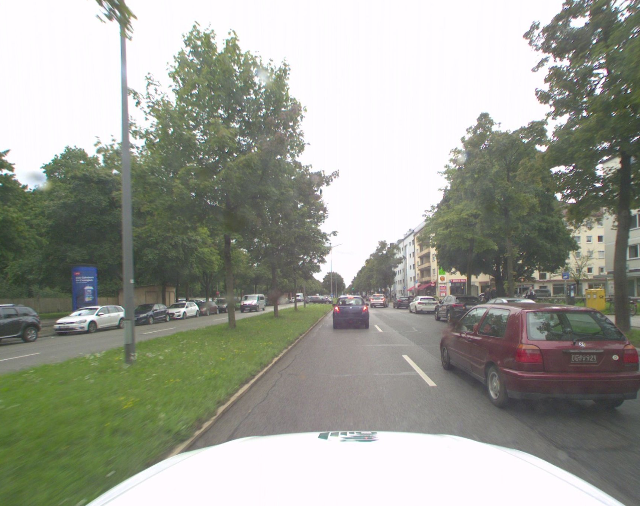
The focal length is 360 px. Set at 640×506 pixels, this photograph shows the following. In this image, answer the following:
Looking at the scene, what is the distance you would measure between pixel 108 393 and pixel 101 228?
26380 mm

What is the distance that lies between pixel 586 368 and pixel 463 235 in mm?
20321

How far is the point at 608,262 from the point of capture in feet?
123

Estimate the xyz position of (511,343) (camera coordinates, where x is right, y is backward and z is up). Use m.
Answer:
(2.30, -4.09, -1.08)

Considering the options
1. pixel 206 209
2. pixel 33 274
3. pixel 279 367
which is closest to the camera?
pixel 279 367

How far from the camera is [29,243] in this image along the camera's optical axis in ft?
74.6

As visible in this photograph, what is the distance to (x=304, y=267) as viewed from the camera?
29.4 metres

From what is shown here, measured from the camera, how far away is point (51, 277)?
29.7 metres

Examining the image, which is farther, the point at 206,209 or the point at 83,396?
the point at 206,209

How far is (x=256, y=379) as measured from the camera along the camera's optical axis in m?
6.20

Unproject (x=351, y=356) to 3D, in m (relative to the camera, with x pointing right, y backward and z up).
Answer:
(0.81, -8.79, -2.56)

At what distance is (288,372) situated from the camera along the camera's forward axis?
7.02 metres

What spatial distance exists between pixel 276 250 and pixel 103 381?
1265 cm

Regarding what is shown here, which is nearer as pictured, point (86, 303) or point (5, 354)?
point (5, 354)

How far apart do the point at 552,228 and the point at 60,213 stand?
125 ft

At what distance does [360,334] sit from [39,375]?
9.76 m

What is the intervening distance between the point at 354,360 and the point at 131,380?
4559 mm

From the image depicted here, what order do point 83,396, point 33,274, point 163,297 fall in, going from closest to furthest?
point 83,396, point 33,274, point 163,297

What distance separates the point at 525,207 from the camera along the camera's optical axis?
714 inches

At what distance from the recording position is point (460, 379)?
597 cm

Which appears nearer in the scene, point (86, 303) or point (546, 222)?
point (86, 303)

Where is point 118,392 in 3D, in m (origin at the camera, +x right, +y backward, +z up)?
(-2.76, -4.98, -1.91)

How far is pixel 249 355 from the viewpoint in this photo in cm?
774
